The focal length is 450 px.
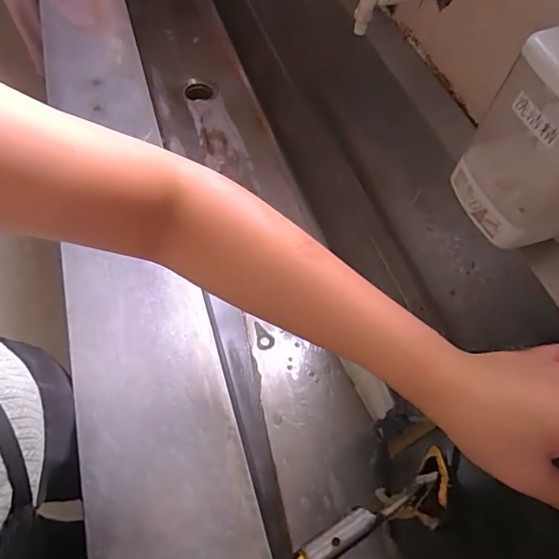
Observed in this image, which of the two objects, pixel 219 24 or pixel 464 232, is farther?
pixel 219 24

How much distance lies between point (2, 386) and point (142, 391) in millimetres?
216

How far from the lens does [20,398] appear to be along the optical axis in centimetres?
43.3

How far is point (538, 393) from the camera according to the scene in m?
0.285

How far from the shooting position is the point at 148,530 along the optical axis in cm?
55.4

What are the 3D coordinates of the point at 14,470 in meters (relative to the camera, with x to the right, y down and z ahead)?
(-0.236, 0.166, 0.406)

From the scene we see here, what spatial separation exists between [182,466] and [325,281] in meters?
0.396

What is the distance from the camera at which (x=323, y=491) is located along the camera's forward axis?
79.0cm

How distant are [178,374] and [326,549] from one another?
0.270 meters

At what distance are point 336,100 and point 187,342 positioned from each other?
652mm

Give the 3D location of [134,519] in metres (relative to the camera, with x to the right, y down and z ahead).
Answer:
(-0.173, 0.279, 0.557)

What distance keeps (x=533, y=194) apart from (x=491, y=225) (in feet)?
0.162

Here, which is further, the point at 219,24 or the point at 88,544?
the point at 219,24

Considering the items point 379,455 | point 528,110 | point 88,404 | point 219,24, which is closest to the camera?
point 528,110

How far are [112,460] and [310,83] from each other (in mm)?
891

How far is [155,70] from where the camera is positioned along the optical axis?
118.0cm

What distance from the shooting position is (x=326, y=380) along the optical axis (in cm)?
86.8

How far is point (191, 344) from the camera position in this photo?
0.656 m

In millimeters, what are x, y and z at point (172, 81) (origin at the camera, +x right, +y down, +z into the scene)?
(-302, -558, 1184)

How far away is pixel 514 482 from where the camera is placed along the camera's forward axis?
0.949ft

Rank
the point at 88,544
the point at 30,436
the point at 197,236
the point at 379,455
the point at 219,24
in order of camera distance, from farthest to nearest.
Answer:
the point at 219,24 > the point at 379,455 > the point at 88,544 > the point at 30,436 > the point at 197,236

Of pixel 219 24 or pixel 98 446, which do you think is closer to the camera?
pixel 98 446

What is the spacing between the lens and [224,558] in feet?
1.812
